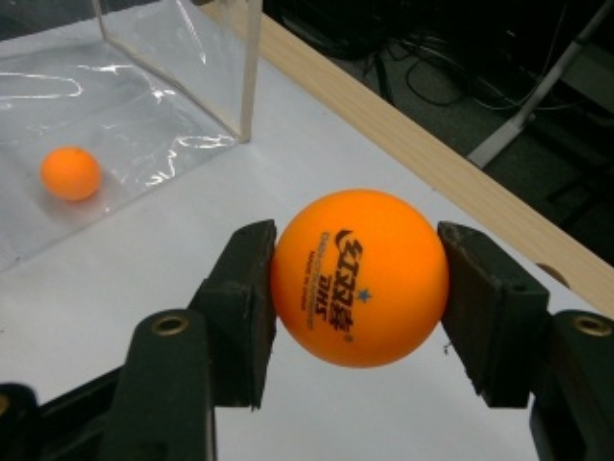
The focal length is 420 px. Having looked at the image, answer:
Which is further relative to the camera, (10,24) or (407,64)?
(407,64)

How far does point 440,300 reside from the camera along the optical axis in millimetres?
76

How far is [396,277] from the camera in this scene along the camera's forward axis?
69mm

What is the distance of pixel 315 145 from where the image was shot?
0.424 m

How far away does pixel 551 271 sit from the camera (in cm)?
42.2

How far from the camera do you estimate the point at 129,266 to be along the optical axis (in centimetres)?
31.3

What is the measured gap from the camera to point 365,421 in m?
0.283

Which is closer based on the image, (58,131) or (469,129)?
(58,131)

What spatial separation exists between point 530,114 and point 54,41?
1.577 m

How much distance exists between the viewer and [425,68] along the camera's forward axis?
172.7 cm

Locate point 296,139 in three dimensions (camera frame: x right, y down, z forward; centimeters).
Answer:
(-1.0, -9.2, 42.3)

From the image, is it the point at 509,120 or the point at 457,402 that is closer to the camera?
the point at 457,402

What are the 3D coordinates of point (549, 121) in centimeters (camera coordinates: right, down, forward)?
(100.0, -44.7, 167.2)

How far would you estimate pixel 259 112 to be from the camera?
1.429 ft

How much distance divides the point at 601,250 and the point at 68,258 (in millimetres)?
1560

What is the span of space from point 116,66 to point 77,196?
7.04 inches

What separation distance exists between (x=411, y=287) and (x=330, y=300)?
0.046 feet

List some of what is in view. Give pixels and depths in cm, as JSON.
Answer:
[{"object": "orange ping-pong ball", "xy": [357, 277], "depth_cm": 6.8}]
